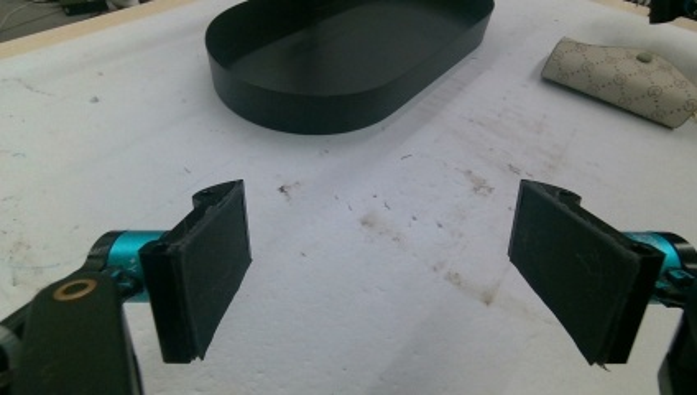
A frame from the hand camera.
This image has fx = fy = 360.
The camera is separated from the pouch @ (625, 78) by 27.2 cm.
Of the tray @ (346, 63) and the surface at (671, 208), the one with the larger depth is the tray @ (346, 63).
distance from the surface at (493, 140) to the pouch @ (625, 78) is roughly 12.6 cm
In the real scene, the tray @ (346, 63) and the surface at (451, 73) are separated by 9.0 cm, point to point.
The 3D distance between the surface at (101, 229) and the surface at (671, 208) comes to 32.5 cm.
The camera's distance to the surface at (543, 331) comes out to 16.0 cm.
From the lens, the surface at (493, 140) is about 24.7 cm away.
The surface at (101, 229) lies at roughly 17.6 cm from the camera.
